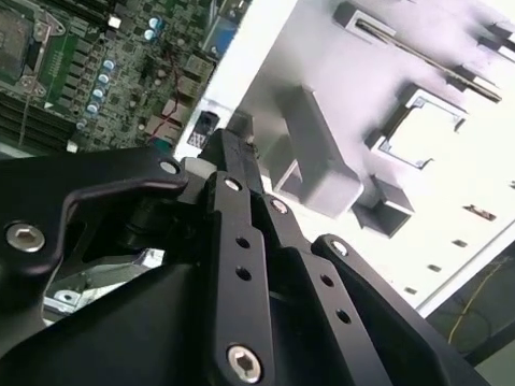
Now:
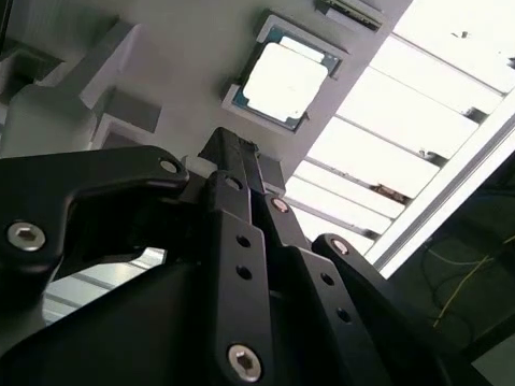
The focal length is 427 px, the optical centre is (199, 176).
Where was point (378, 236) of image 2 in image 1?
[466, 245]
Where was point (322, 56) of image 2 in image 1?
[451, 117]
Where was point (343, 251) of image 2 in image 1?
on the gripper
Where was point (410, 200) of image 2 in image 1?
[494, 217]
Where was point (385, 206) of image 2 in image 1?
[474, 222]
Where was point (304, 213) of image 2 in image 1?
[412, 227]
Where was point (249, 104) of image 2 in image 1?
[391, 150]
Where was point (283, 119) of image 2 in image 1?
[414, 161]
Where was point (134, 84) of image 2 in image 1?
hidden
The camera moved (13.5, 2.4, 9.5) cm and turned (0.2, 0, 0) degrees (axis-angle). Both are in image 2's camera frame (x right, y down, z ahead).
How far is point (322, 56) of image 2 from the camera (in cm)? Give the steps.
Match in image 1: (451, 117)
Lens distortion: small
With the camera's turn undone = (451, 117) rotated by (-0.2, 0, 0) degrees = (451, 119)
Disparity in x = 451 - 322 = 129 px
Pixels from centre = 451 - 199 = 252 px
Depth = (focal length × move right - pixels from centre × move ahead) / disparity = (427 × 13.5 - 252 × 9.5) / 129 = (5764.5 - 2394) / 129 = 3370.5 / 129 = 26.1 cm
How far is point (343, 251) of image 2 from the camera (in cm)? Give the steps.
Match in image 1: it moves with the camera, so can't triangulate
Depth by eye ≈ 11.5 cm
